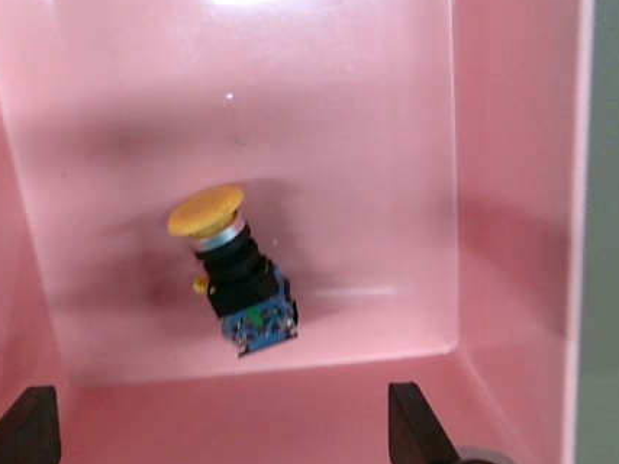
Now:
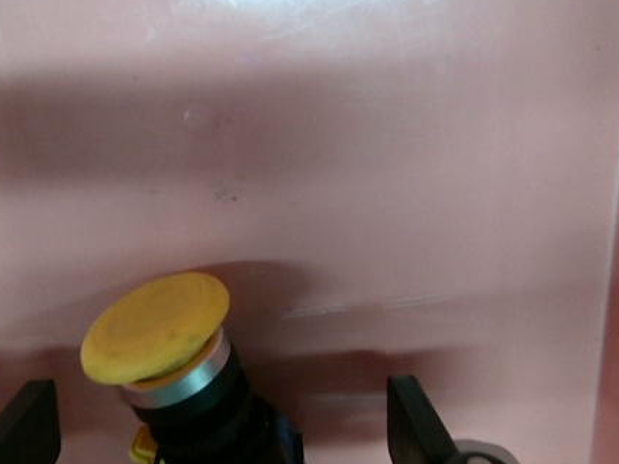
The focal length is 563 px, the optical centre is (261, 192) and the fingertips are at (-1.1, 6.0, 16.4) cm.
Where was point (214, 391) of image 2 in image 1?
[238, 242]
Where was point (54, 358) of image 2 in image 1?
[145, 243]
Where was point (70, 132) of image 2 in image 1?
[154, 115]
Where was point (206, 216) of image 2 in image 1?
[230, 154]
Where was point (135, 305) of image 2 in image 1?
[194, 201]
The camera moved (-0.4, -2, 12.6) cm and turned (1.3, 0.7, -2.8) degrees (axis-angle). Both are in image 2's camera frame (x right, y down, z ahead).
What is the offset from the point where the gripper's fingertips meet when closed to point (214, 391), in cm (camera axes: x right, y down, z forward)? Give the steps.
Same point in image 1: (238, 242)
Lens distortion: small
Corrected for the turn = (238, 242) rotated by (-1.3, -0.7, 2.8) degrees = (228, 254)
Parallax in y = 254 - 391 = -137 px
Pixels from centre = 254 - 192 = 62 px
Depth = (focal length * move down - pixels from centre * move ahead) / parallax = (563 * (-2) - 62 * 12.6) / (-137) = (-1126 - 781.2) / (-137) = -1907.2 / (-137) = 13.9 cm
Right of the camera = (x - centre x) * depth / focal length = (214 - 261) * 13.9 / 563 = -1.2 cm
Down from the camera = (y - centre y) * depth / focal length = (391 - 192) * 13.9 / 563 = 4.9 cm
Offset = (right, down, depth) - fingertips = (-1.2, 4.9, 13.9) - (-1.1, 6.0, 16.4) = (-0.1, -1.1, -2.5) cm
Would the fingertips close on that exact spot? maybe
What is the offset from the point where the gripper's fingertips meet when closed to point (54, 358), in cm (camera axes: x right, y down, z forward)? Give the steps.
Same point in image 1: (145, 243)
Lens distortion: small
Corrected for the turn = (145, 243) rotated by (-1.3, -0.7, 2.8) degrees = (135, 250)
Parallax in y = 250 - 358 = -108 px
Pixels from centre = 250 - 192 = 58 px
Depth = (focal length * move down - pixels from centre * move ahead) / parallax = (563 * (-2) - 58 * 12.6) / (-108) = (-1126 - 730.8) / (-108) = -1856.8 / (-108) = 17.2 cm
Right of the camera = (x - centre x) * depth / focal length = (54 - 261) * 17.2 / 563 = -6.3 cm
Down from the camera = (y - centre y) * depth / focal length = (358 - 192) * 17.2 / 563 = 5.1 cm
Offset = (right, down, depth) - fingertips = (-6.3, 5.1, 17.2) - (-1.1, 6.0, 16.4) = (-5.2, -0.9, 0.8) cm
Would the fingertips close on that exact spot? no
